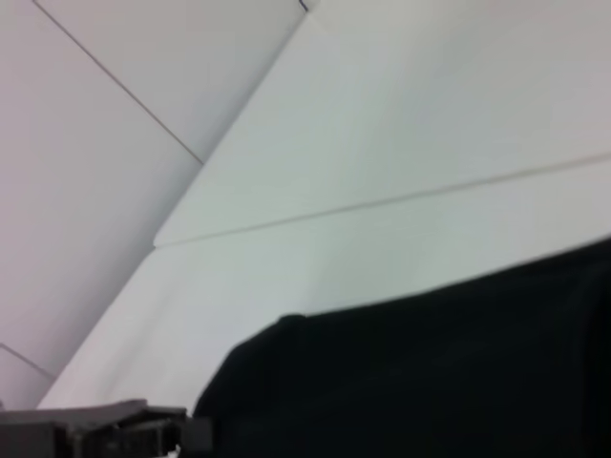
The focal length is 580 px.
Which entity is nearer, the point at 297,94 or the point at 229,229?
the point at 229,229

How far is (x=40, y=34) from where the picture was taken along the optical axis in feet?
2.725

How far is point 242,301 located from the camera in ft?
1.836

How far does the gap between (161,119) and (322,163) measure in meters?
0.411

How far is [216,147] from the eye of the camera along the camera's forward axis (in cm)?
97.3

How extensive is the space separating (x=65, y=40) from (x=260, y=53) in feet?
1.183

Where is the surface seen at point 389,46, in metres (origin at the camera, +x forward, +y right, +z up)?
(0.750, 0.102, 0.240)

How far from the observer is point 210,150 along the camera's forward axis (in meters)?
1.010

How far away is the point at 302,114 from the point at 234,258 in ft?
0.874

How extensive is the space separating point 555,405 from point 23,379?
2.439 ft

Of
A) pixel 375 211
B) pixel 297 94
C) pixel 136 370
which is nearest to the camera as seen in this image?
pixel 375 211

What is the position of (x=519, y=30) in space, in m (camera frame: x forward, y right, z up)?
(0.555, 0.198, 0.192)

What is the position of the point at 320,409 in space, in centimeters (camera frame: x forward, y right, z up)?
(33.9, 0.5, -10.4)

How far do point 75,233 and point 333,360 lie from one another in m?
0.603

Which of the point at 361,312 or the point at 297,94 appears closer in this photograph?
the point at 361,312

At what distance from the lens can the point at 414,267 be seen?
42.2 centimetres

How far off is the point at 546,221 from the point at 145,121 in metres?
0.720

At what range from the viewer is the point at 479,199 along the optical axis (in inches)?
16.78

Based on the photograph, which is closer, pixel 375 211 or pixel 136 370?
pixel 375 211

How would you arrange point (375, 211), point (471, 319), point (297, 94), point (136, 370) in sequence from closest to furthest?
point (471, 319), point (375, 211), point (136, 370), point (297, 94)

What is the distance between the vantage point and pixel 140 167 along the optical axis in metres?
0.924

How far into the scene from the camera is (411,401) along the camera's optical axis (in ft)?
1.021

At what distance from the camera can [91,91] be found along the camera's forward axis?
2.874 feet
